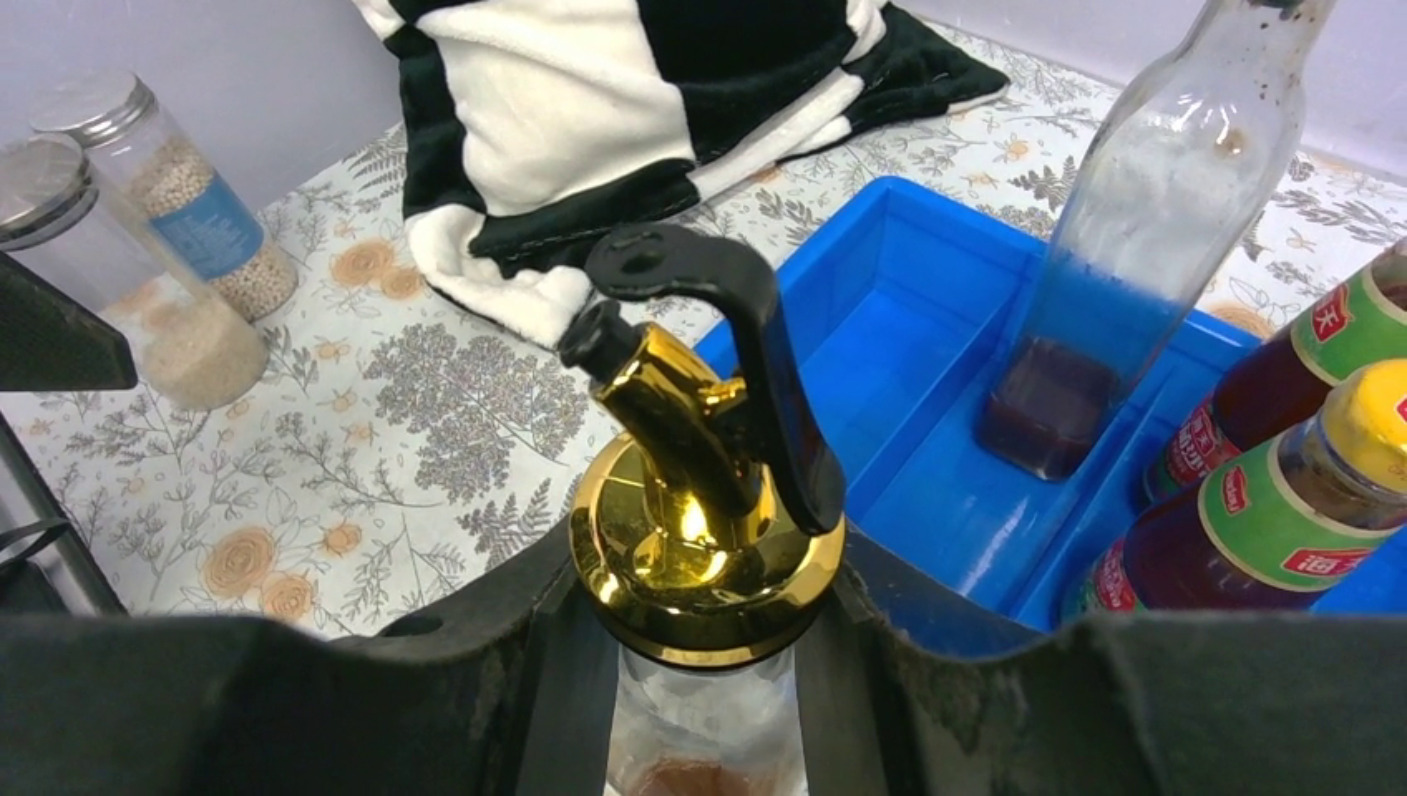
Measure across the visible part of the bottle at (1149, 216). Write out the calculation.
Actual span ≈ 5.3 cm
Edge pixels: (1081, 171), (1218, 262)
Span in pixels = √((1218 - 1081)² + (262 - 171)²) = 164 px
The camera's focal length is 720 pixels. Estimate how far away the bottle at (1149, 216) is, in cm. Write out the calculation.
Depth = focal length × actual span / span in pixels = 720 × 5.3 / 164 = 23.3 cm
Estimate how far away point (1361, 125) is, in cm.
48.2
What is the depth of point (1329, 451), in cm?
17.6
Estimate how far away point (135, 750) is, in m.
0.030
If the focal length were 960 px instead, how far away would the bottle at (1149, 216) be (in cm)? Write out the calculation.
Depth = focal length × actual span / span in pixels = 960 × 5.3 / 164 = 31.0 cm
